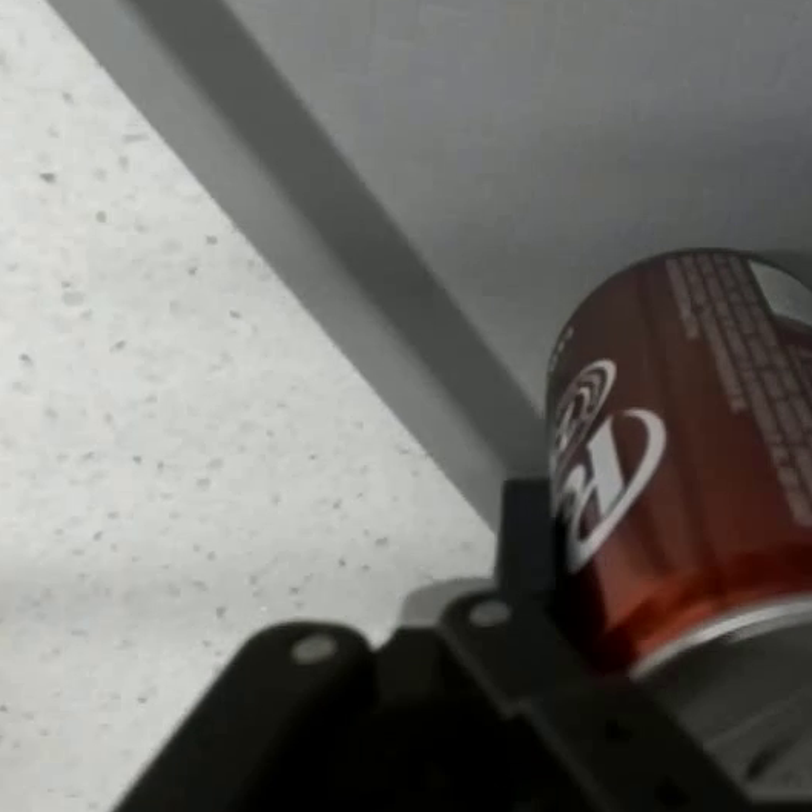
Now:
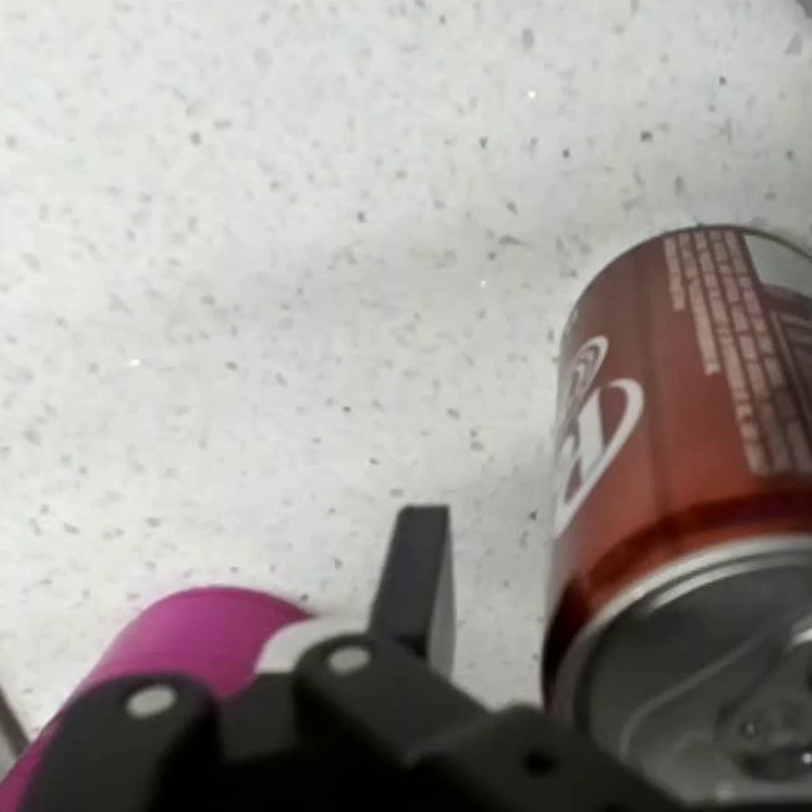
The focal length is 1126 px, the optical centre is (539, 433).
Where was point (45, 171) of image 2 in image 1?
out of view
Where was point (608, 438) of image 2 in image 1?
moved
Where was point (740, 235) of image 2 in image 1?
moved
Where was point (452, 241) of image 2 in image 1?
out of view
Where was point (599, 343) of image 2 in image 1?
moved
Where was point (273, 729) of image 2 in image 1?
on the gripper
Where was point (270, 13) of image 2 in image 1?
out of view
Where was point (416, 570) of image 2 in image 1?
on the gripper
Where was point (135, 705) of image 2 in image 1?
on the gripper
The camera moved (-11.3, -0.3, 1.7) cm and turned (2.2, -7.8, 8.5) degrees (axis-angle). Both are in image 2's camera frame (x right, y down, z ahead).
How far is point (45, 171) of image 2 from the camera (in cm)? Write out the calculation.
In image 1: out of view, so can't triangulate
Depth ≈ 21.1 cm
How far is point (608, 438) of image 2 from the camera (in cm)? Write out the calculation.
In image 1: it moved, so can't triangulate
Depth ≈ 15.4 cm
